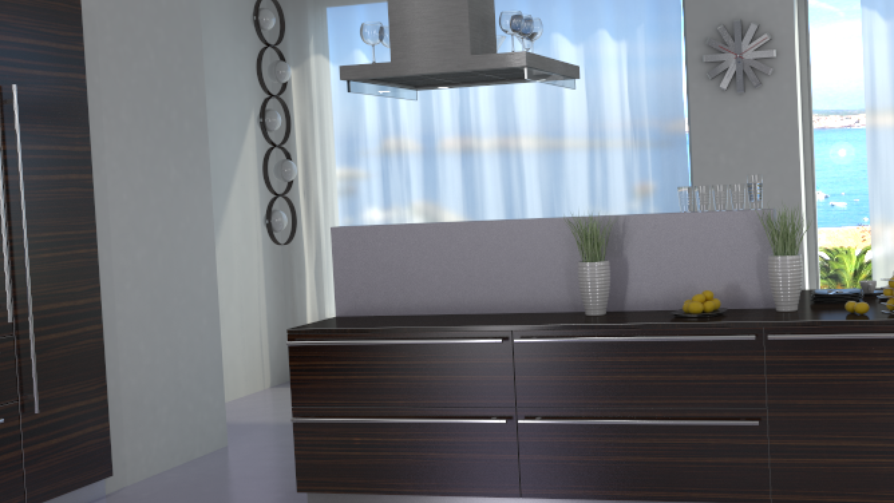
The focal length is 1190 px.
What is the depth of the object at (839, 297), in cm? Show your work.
Opposite edges: (811, 299), (863, 296)
Real size ~ 24.2 cm
Apparent size = sqrt((863 - 811)**2 + (299 - 296)**2) = 52 px
Distance = focal length * real size / apparent size = 1190 * 24.2 / 52 = 553.8 cm
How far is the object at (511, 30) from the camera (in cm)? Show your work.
Opposite edges: (521, 12), (511, 51)
Real size ~ 19.7 cm
Apparent size = sqrt((521 - 511)**2 + (51 - 12)**2) = 40 px
Distance = focal length * real size / apparent size = 1190 * 19.7 / 40 = 586.1 cm
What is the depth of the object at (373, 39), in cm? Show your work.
Opposite edges: (368, 22), (374, 63)
Real size ~ 21.1 cm
Apparent size = sqrt((374 - 368)**2 + (63 - 22)**2) = 41 px
Distance = focal length * real size / apparent size = 1190 * 21.1 / 41 = 612.4 cm
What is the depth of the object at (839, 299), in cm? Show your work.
Opposite edges: (811, 299), (861, 299)
Real size ~ 23.1 cm
Apparent size = 861 - 811 = 50 px
Distance = focal length * real size / apparent size = 1190 * 23.1 / 50 = 549.8 cm
